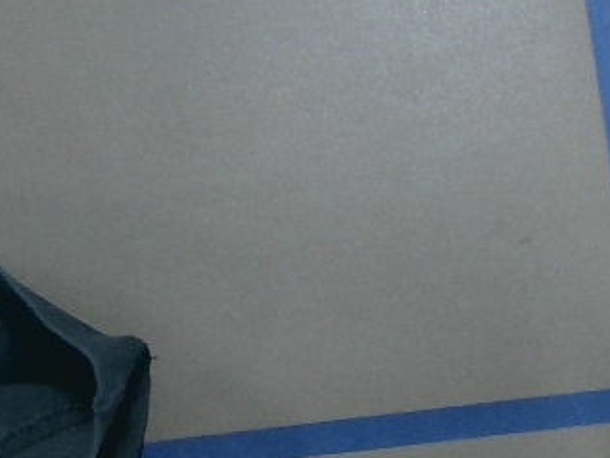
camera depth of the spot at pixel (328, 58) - 28.3 cm
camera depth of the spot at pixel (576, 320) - 26.1 cm
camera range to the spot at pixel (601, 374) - 25.7 cm
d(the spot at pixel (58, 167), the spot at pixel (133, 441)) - 8.8 cm
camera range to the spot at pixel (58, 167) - 27.8 cm
